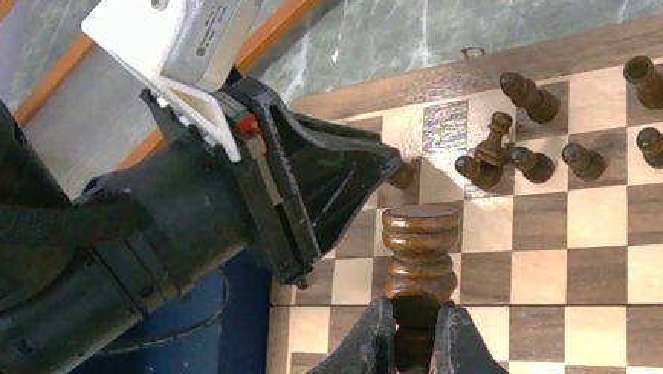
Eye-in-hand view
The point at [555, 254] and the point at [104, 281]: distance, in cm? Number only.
20.5
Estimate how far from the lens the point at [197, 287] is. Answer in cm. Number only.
53.7
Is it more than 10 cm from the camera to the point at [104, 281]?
Yes
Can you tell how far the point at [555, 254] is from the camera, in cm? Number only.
32.0
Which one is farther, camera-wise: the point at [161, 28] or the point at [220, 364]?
point at [220, 364]
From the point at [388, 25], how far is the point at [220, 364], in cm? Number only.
25.1
